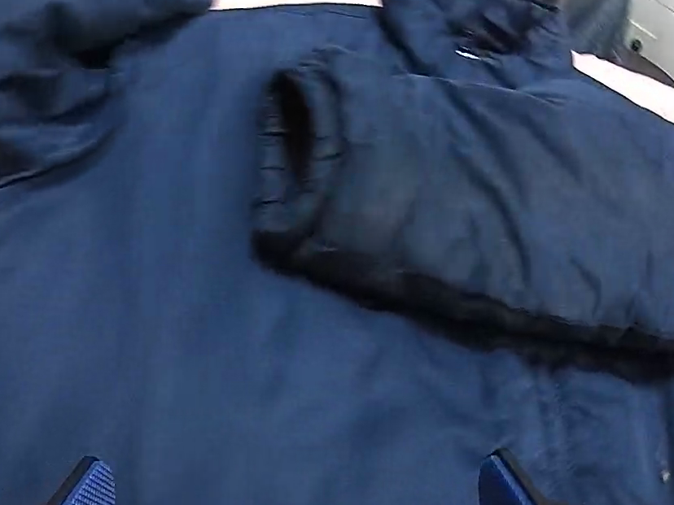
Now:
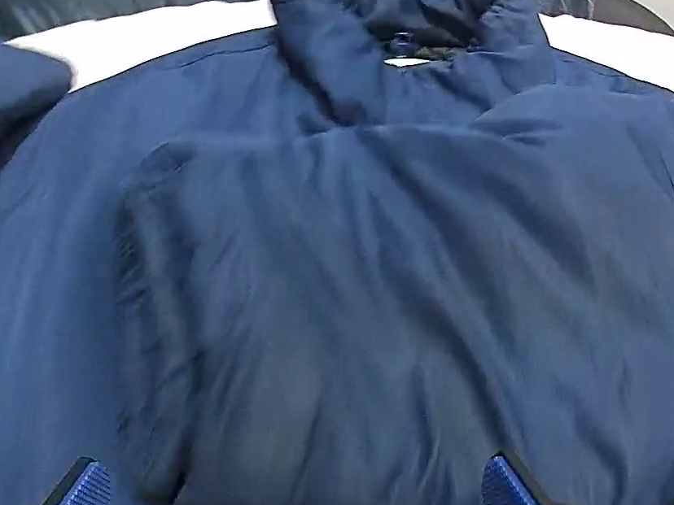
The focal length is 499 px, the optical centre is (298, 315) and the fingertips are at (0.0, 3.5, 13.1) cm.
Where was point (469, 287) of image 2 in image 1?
[504, 171]
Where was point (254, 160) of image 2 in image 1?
[376, 69]
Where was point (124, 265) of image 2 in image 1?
[271, 114]
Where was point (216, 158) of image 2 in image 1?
[354, 59]
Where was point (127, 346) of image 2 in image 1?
[270, 160]
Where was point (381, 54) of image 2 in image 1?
[452, 41]
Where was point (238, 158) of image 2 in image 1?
[368, 63]
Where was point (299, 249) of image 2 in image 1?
[400, 126]
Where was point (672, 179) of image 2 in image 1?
[646, 155]
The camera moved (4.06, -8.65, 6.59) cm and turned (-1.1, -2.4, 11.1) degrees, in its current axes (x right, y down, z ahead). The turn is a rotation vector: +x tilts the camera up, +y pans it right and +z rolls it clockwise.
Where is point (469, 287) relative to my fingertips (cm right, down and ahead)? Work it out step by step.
In image 1: (504, 171)
Lens distortion: too large to triangulate
Estimated depth ≈ 14.5 cm
Right of the camera ≈ 5.2 cm
Down from the camera ≈ -0.8 cm
Offset = (right, down, depth) - fingertips = (5.2, -0.8, 14.5) - (0.0, 3.5, 13.1) = (5.2, -4.3, 1.4) cm
Between the fingers? no
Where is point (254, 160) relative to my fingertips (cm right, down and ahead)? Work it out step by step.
In image 1: (376, 69)
Lens distortion: too large to triangulate
Estimated depth ≈ 17.0 cm
Right of the camera ≈ -1.5 cm
Down from the camera ≈ -5.5 cm
Offset = (right, down, depth) - fingertips = (-1.5, -5.5, 17.0) - (0.0, 3.5, 13.1) = (-1.5, -9.0, 3.9) cm
Between the fingers? no
